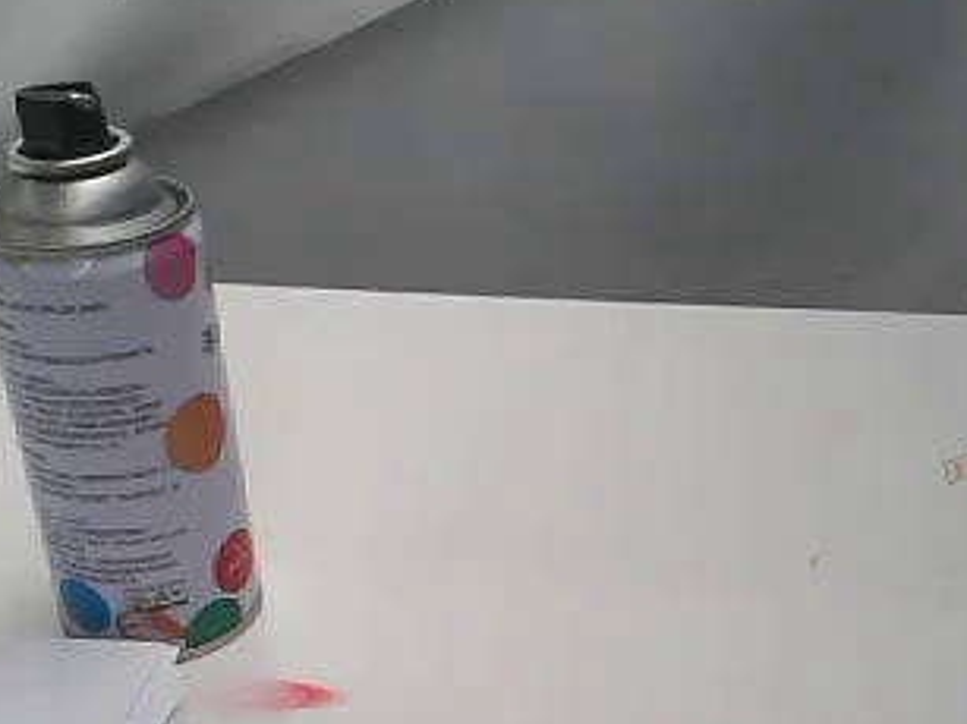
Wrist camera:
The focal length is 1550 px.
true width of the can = 5.8 cm.
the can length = 16.1 cm.
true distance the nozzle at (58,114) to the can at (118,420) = 8.0 cm.
